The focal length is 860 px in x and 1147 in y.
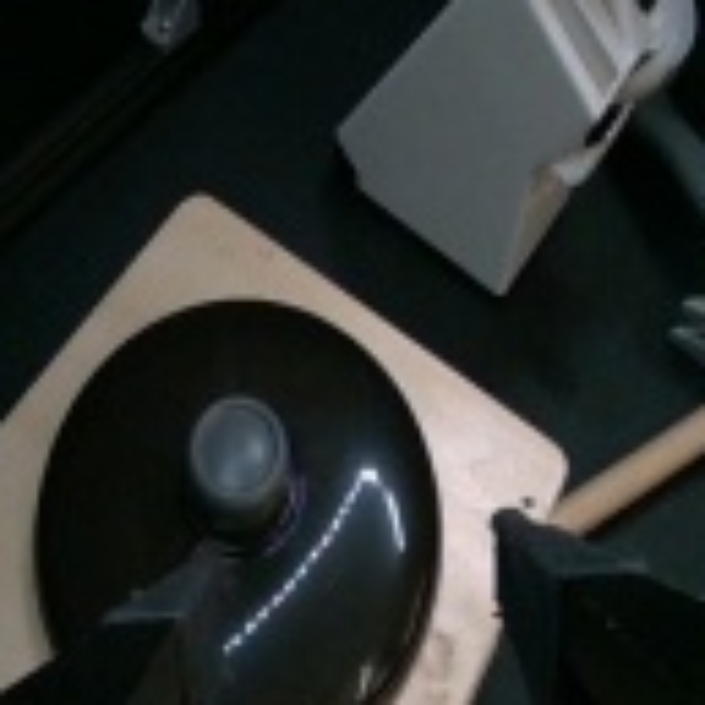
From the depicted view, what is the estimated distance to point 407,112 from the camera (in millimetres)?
428

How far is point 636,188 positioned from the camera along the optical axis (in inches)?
19.15

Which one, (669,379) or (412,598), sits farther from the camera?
(669,379)

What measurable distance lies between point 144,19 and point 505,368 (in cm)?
25.6

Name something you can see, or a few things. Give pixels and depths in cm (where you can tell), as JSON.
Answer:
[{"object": "pot lid", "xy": [215, 603]}, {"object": "black lidded pot", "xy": [259, 549], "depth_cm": 24.4}]

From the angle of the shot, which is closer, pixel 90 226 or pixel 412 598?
pixel 412 598

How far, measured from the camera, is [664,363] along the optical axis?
0.435m

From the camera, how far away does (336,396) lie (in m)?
0.275

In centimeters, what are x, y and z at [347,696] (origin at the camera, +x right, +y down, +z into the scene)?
(-0.1, 7.3, 23.9)

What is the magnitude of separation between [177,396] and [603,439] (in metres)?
0.225

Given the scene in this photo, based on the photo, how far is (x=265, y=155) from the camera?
48.3 centimetres

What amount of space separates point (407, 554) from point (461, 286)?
21.1cm

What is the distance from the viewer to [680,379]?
432mm

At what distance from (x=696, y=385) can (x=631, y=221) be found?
8.2 cm

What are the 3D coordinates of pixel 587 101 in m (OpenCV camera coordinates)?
(0.099, -0.079, 0.367)

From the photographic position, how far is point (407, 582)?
251 millimetres

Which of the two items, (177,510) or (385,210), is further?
(385,210)

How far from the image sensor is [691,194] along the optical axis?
0.460 m
